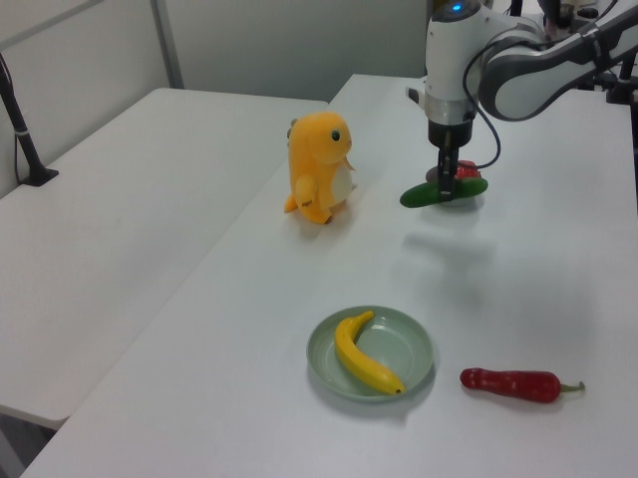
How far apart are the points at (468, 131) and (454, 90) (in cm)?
9.8
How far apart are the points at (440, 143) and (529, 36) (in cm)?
22.5
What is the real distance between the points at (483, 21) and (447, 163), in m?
0.248
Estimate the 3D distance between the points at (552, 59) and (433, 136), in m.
0.260
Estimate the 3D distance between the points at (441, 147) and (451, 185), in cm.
7.1
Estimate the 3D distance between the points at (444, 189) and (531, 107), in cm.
26.2
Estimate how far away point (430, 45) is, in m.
0.918
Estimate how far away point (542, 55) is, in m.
0.828
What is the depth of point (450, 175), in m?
1.039
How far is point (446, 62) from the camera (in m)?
0.914
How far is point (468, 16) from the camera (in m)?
0.876
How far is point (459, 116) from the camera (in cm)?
98.0
